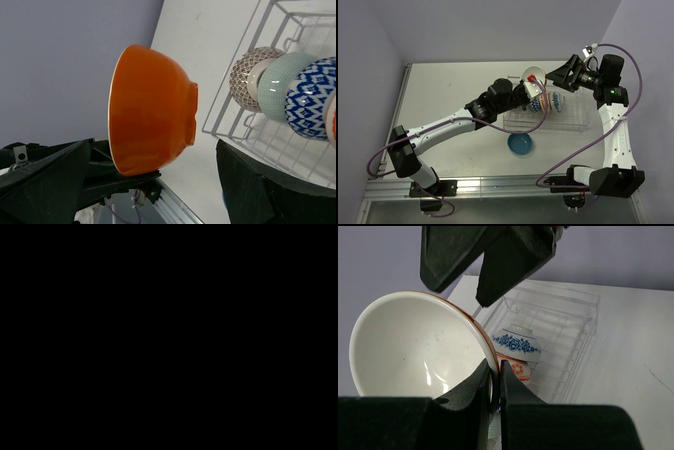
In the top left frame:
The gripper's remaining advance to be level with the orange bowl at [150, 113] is 2cm.
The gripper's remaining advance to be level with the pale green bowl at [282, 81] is 15cm.
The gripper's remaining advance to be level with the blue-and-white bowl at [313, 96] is 11cm.
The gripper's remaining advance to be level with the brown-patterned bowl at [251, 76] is 19cm.
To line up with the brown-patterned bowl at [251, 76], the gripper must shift right.
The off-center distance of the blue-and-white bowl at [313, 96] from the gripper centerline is 19cm to the right.
